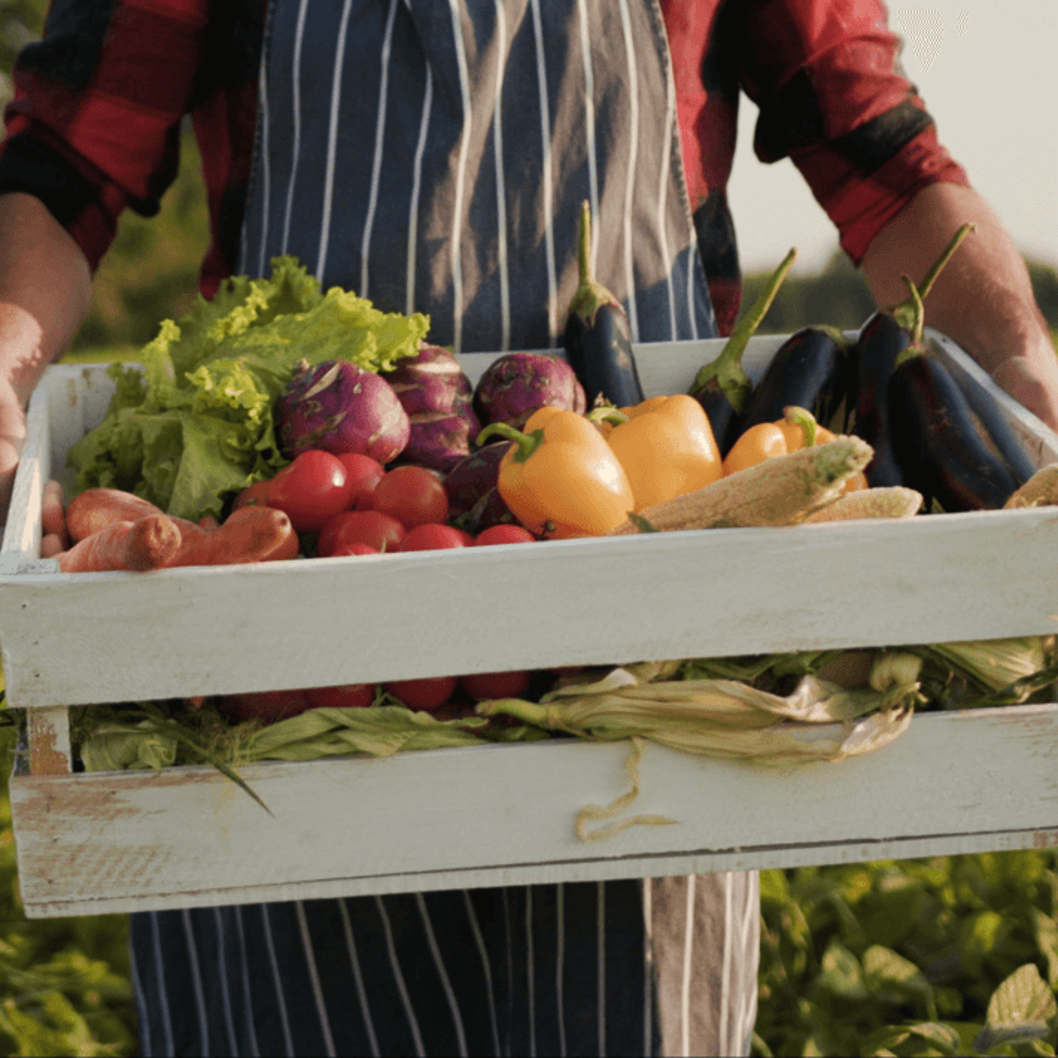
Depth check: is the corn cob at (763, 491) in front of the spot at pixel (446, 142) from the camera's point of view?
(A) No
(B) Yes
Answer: (B)
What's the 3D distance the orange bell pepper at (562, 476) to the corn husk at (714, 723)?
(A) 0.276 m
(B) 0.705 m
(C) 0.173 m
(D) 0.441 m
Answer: (C)
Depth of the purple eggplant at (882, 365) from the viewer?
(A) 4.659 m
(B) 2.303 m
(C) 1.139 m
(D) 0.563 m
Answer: (C)
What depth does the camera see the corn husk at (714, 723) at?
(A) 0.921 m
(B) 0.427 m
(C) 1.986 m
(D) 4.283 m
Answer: (A)
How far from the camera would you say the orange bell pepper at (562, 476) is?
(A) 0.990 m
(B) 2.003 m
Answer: (A)
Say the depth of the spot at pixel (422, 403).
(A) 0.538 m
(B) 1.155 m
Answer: (B)
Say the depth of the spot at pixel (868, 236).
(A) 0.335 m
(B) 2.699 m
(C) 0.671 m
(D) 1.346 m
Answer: (D)
